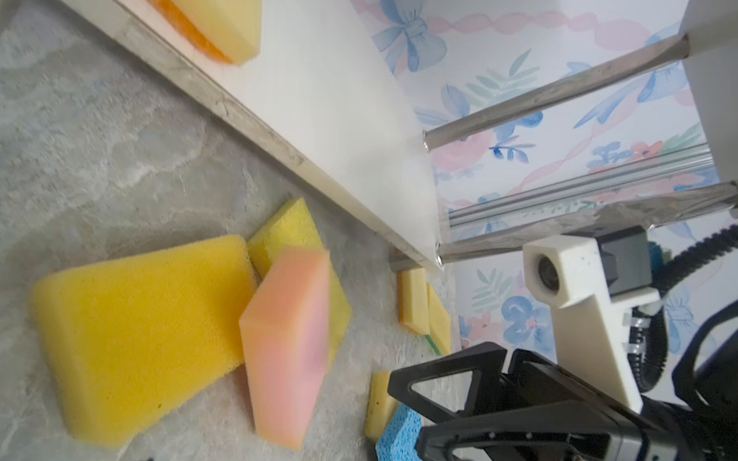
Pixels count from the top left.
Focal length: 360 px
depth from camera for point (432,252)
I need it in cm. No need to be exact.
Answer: 47 cm.
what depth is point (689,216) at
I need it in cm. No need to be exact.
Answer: 42 cm from the camera.
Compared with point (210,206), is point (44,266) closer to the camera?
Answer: yep
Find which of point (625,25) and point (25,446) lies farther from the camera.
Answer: point (625,25)
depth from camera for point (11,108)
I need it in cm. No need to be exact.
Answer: It's about 14 cm away.
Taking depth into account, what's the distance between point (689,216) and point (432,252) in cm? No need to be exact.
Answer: My estimate is 24 cm.
